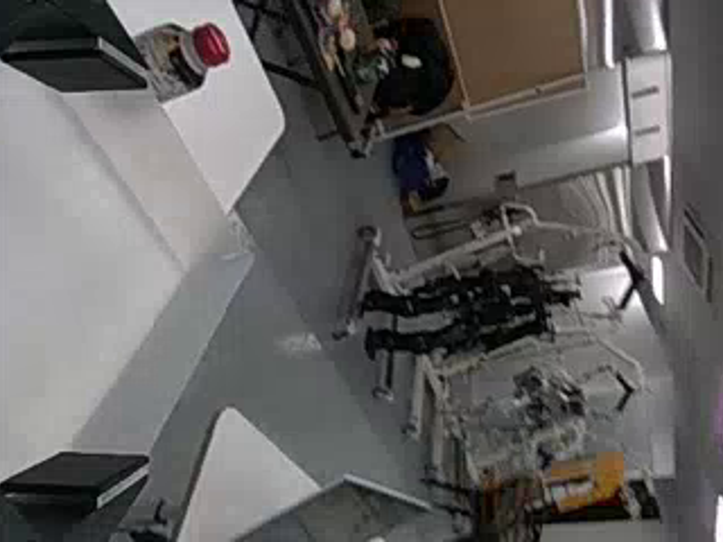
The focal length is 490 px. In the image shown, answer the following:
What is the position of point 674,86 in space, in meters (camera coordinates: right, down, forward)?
(2.790, -1.643, 4.191)

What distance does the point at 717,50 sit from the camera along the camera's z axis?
341.0cm

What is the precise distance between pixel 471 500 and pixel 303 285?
2.14 meters

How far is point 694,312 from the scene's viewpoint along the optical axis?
4668 mm

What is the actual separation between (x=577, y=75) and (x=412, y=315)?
200.1 centimetres

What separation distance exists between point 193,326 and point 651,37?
488.8 cm

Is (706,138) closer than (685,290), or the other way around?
(706,138)

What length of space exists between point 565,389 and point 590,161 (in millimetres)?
2366

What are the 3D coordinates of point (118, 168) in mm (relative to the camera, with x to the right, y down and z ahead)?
(-243, -103, 503)

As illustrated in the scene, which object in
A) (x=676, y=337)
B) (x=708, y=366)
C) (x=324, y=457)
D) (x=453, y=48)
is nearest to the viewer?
(x=324, y=457)

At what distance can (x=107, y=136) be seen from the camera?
482mm

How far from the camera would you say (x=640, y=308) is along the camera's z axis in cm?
545.8

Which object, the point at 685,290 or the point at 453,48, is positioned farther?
the point at 685,290

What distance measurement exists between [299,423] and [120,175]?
1897 millimetres

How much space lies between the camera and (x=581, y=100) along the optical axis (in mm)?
4522

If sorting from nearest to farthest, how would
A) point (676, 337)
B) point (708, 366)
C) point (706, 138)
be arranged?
point (706, 138) → point (708, 366) → point (676, 337)

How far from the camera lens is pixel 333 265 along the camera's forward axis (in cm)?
295.4

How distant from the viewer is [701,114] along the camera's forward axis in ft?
12.50

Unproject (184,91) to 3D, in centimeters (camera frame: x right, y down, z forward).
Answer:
(-18.2, -18.5, 51.2)

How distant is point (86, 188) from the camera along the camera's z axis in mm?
468

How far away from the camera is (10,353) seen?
0.38 metres

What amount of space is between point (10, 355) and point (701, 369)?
579.6 cm

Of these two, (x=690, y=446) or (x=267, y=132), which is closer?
(x=267, y=132)
